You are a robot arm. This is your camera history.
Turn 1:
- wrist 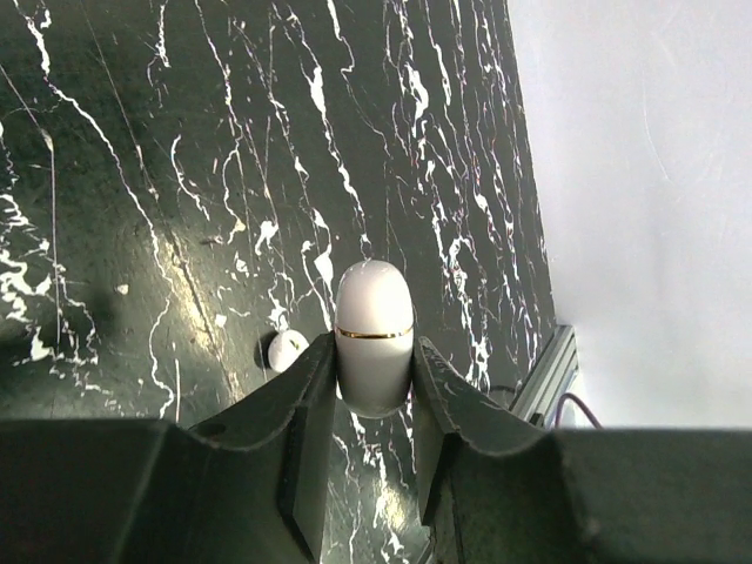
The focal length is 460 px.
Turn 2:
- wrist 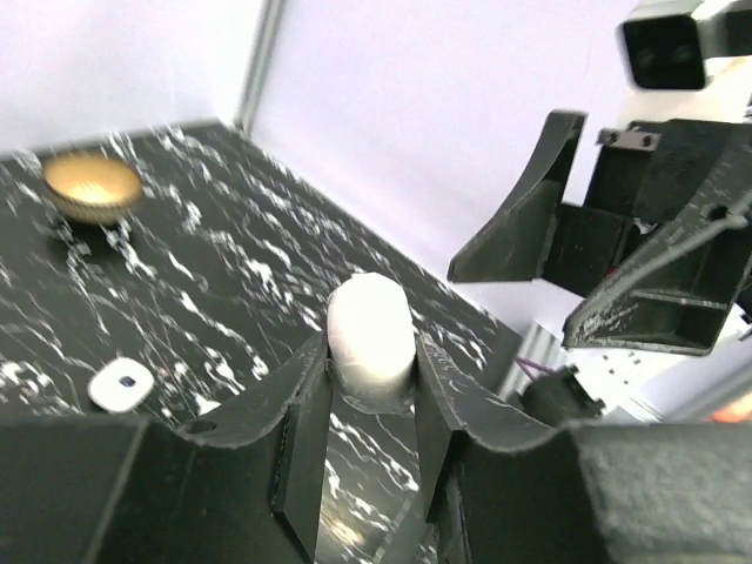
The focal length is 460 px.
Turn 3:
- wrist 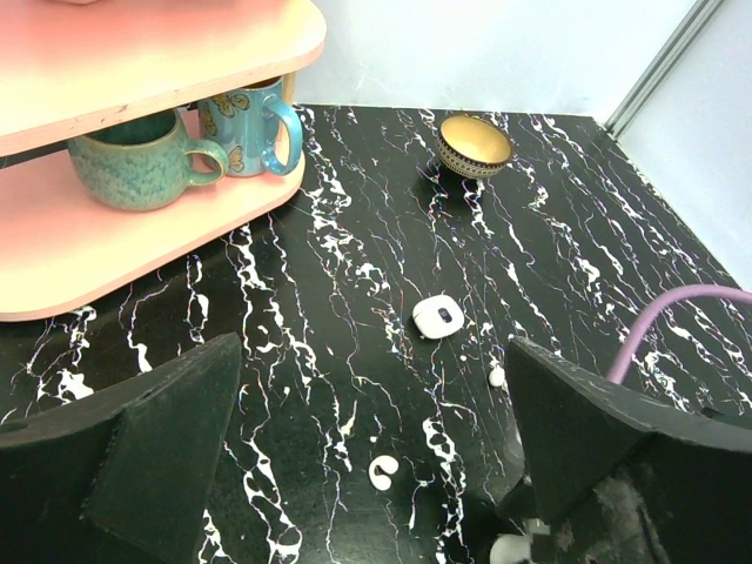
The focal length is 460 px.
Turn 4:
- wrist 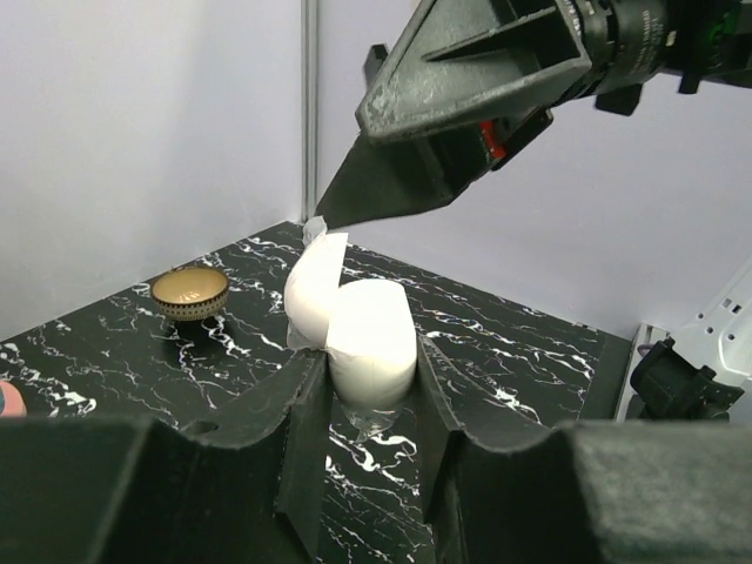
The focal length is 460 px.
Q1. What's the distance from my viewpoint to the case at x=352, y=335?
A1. 4.7 inches

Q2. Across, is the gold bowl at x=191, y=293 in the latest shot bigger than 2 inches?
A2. yep

